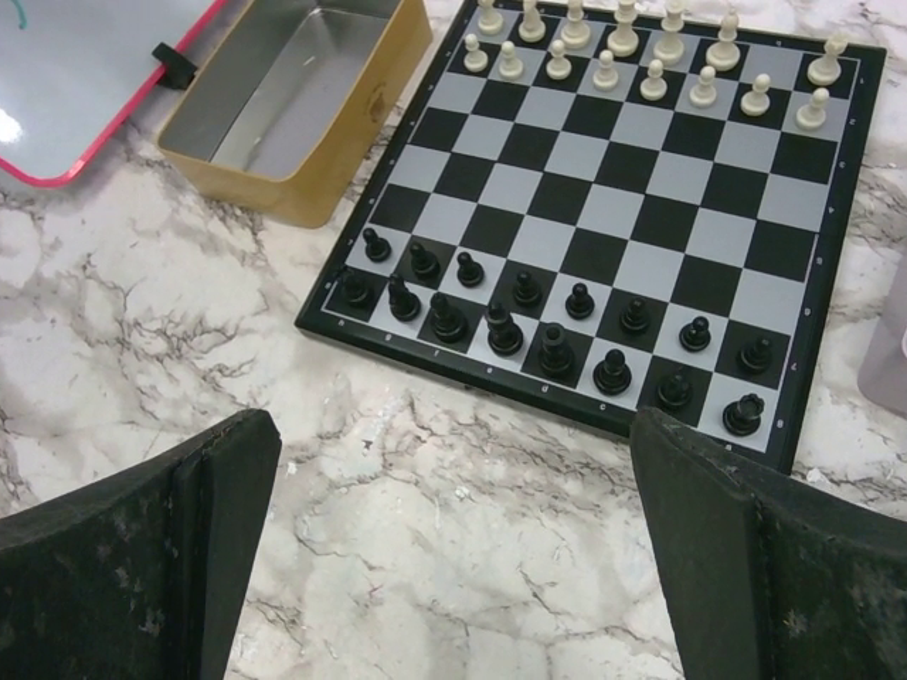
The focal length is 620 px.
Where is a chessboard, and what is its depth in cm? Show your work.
Position in the image: (583, 258)
Edge pixels: (384, 155), (836, 263)
Size in the image = √((836 − 384)² + (263 − 155)²) = 465 px
Physical size ≈ 27.9 cm
Distance = focal length × physical size / size in the image = 620 × 27.9 / 465 = 37.2 cm
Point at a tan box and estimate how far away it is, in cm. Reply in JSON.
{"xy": [271, 131], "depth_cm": 45.6}
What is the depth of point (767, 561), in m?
0.080
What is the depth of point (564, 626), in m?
0.299
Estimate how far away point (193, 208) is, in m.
0.443
